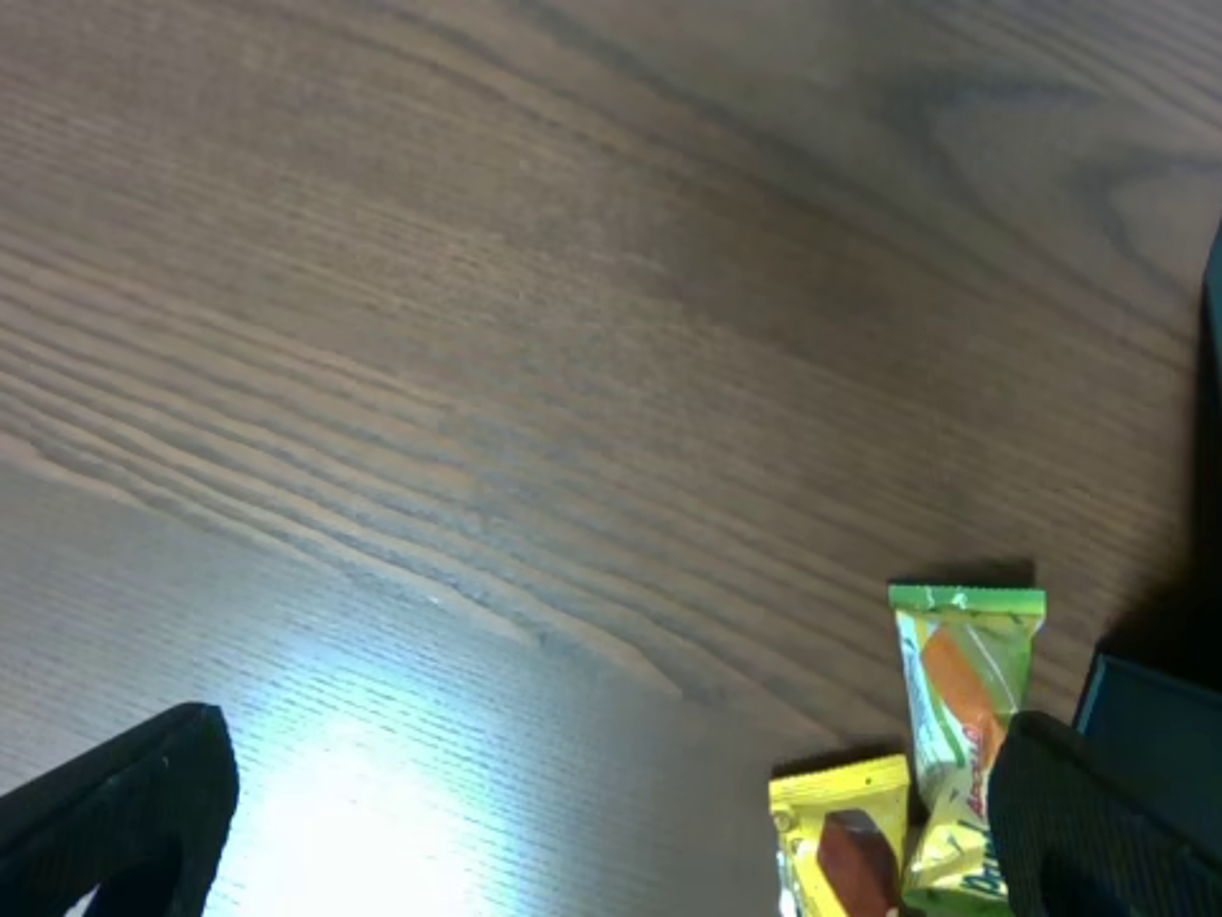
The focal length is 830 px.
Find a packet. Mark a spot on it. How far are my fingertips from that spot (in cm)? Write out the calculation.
Where the fingertips would meet: at (598, 752), depth ≈ 9.5 cm
Packet: at (836, 806), depth ≈ 31.4 cm
Ahead = object depth - fingertip depth = 31.4 - 9.5 = 21.9 cm
Right of the fingertips ≈ 8.9 cm
Down from the fingertips ≈ 9.9 cm
Straight-line distance = √(ahead² + right² + down²) = √(21.9² + 8.9² + 9.9²) = 25.6 cm
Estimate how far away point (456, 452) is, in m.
0.322
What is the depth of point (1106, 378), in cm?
33.6
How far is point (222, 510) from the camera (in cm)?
31.7
